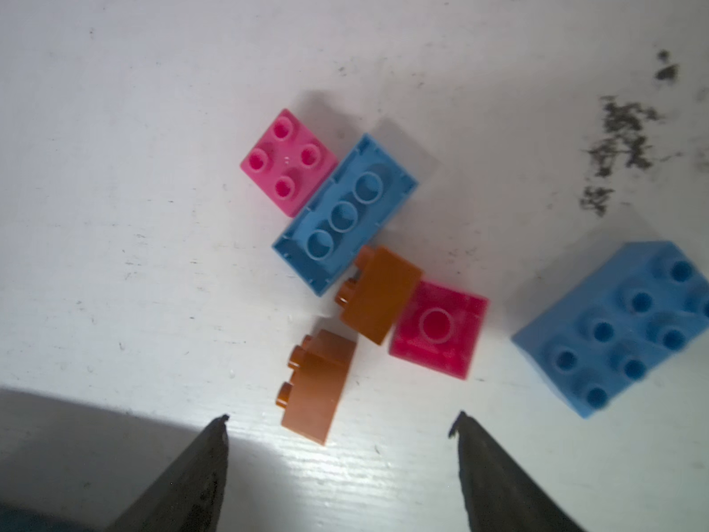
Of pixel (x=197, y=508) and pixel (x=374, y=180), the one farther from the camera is pixel (x=374, y=180).
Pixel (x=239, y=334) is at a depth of 15.3 centimeters.
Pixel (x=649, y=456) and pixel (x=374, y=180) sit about 16.3 centimeters from each other.
